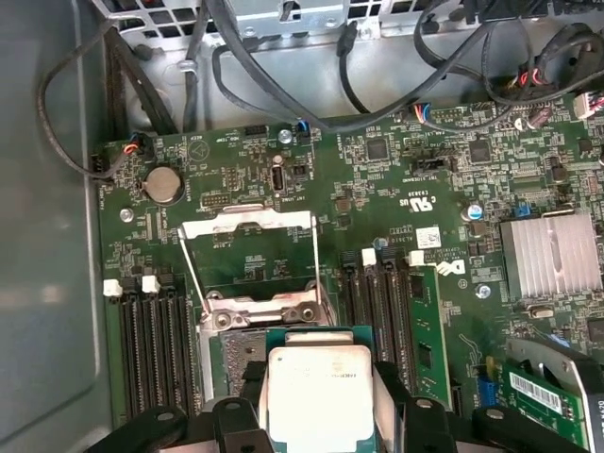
Measured across, the finned heatsink located at 550,252 comes to 4.6cm.
